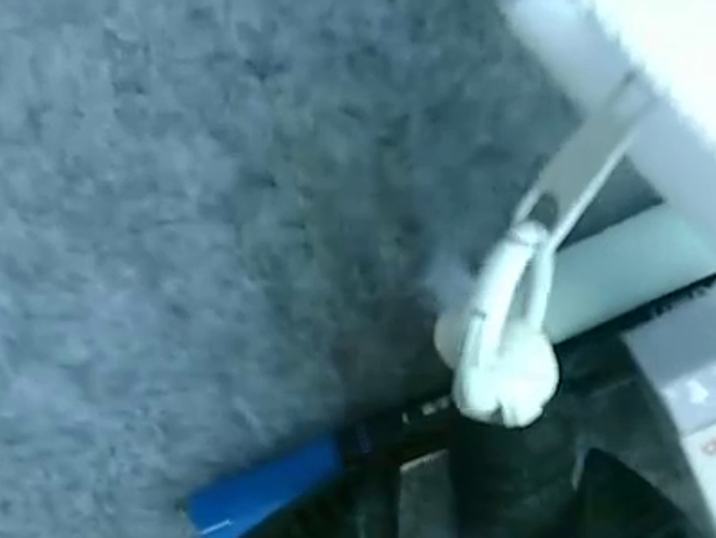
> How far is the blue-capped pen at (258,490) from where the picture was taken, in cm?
I'd say 12.4 centimeters.
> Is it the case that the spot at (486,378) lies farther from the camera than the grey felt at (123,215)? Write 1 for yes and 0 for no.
0
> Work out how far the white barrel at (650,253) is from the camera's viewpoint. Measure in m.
0.108 meters or so.
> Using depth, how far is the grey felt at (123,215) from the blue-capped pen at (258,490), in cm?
Roughly 4.5 centimeters in a straight line.
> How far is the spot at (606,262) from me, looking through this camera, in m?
0.109 meters or so.
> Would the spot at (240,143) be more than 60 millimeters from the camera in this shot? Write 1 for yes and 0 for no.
1
